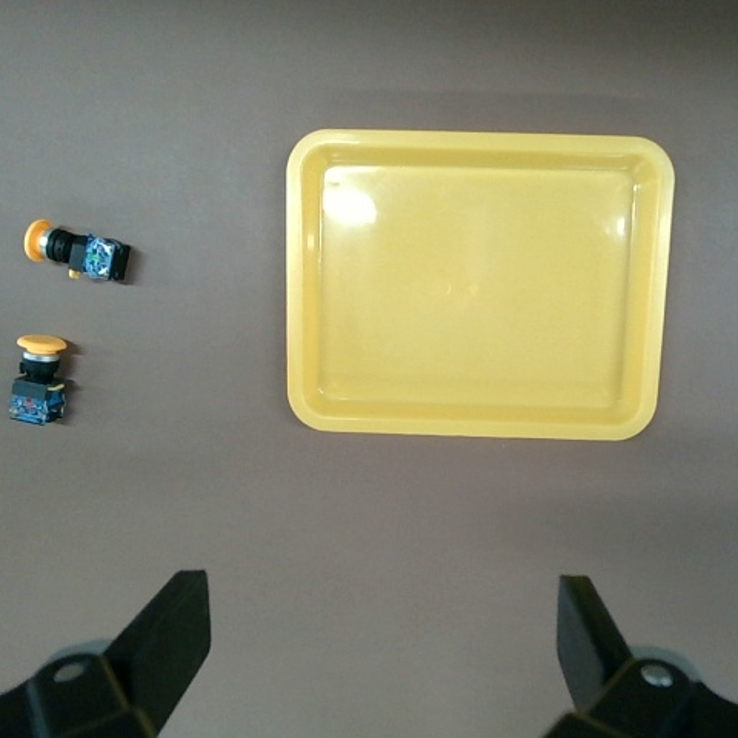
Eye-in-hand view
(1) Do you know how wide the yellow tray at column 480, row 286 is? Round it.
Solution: 34 cm.
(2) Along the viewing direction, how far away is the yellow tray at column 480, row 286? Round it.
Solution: 55 cm.
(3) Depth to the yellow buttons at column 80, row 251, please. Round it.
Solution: 53 cm.
